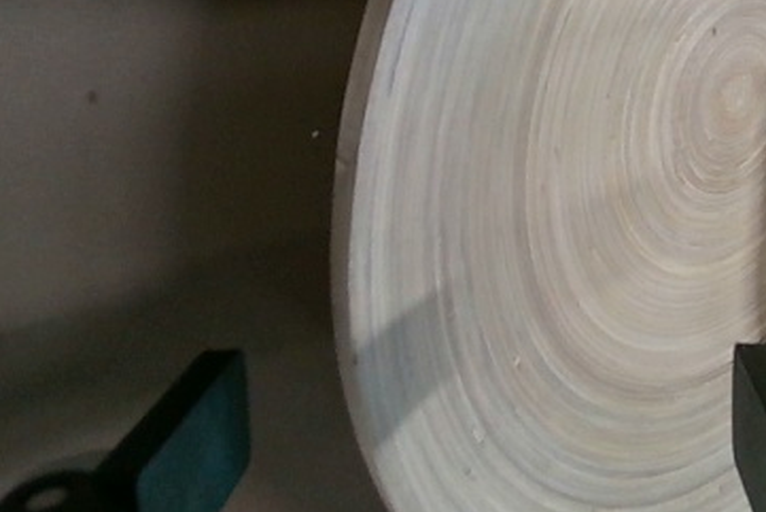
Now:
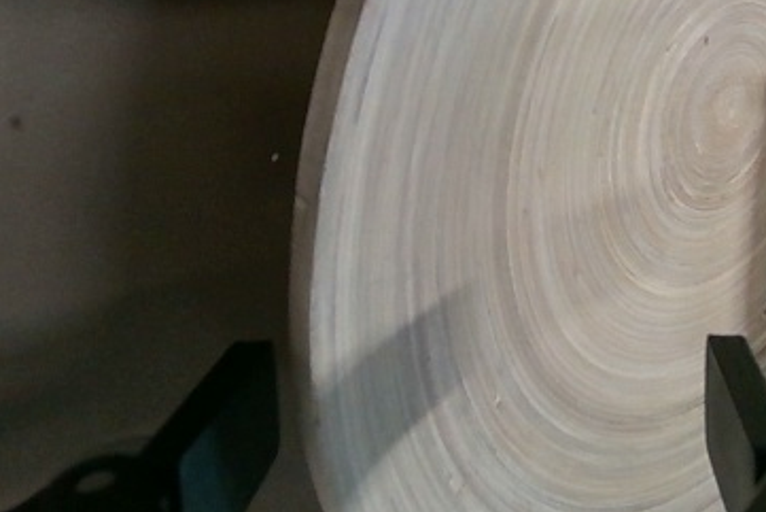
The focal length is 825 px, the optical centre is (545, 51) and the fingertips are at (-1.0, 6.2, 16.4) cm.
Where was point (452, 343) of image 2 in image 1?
[476, 304]
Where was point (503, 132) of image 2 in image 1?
[522, 112]
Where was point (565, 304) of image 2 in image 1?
[581, 277]
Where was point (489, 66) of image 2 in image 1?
[508, 51]
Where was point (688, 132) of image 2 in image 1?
[698, 119]
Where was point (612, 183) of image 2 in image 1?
[625, 165]
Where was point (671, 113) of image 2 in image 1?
[681, 100]
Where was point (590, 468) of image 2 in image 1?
[605, 432]
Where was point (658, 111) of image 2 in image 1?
[669, 98]
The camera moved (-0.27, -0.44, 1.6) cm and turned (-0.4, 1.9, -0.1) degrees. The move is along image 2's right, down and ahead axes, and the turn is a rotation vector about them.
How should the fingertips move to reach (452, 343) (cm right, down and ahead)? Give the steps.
In image 1: (476, 304)
Lens distortion: small
With the camera's turn undone = (476, 304) rotated by (0.4, -1.9, 0.1) degrees = (448, 298)
Parallax in y = 298 - 343 = -45 px
Pixels from centre = 298 - 51 = 247 px
Depth = (focal length * move down - pixels from centre * move ahead) / parallax = (825 * (-0.44) - 247 * 1.6) / (-45) = (-363 - 395.2) / (-45) = -758.2 / (-45) = 16.8 cm
Right of the camera = (x - centre x) * depth / focal length = (452 - 545) * 16.8 / 825 = -1.9 cm
Down from the camera = (y - centre y) * depth / focal length = (343 - 51) * 16.8 / 825 = 5.9 cm
Offset = (right, down, depth) - fingertips = (-1.9, 5.9, 16.8) - (-1.0, 6.2, 16.4) = (-0.9, -0.3, 0.4) cm
Between the fingers? yes
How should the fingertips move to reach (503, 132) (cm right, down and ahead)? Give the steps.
In image 1: (522, 112)
Lens distortion: small
With the camera's turn undone = (522, 112) rotated by (0.4, -1.9, 0.1) degrees = (495, 106)
Parallax in y = 106 - 132 = -26 px
Pixels from centre = 106 - 51 = 55 px
Depth = (focal length * move down - pixels from centre * move ahead) / parallax = (825 * (-0.44) - 55 * 1.6) / (-26) = (-363 - 88) / (-26) = -451 / (-26) = 17.3 cm
Right of the camera = (x - centre x) * depth / focal length = (503 - 545) * 17.3 / 825 = -0.9 cm
Down from the camera = (y - centre y) * depth / focal length = (132 - 51) * 17.3 / 825 = 1.7 cm
Offset = (right, down, depth) - fingertips = (-0.9, 1.7, 17.3) - (-1.0, 6.2, 16.4) = (0.1, -4.5, 0.9) cm
Between the fingers? no
